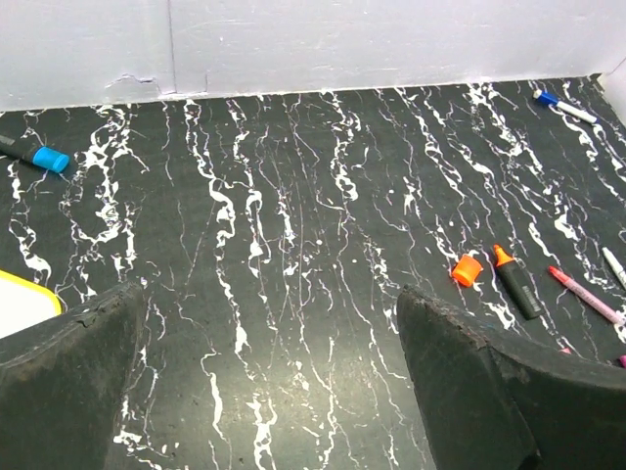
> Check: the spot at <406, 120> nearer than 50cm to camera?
nope
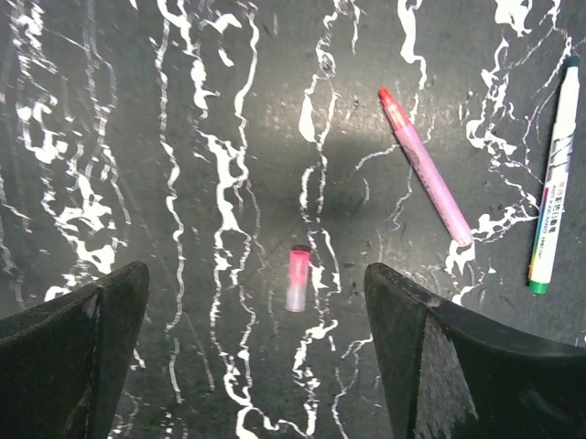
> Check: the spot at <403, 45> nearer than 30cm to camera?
yep
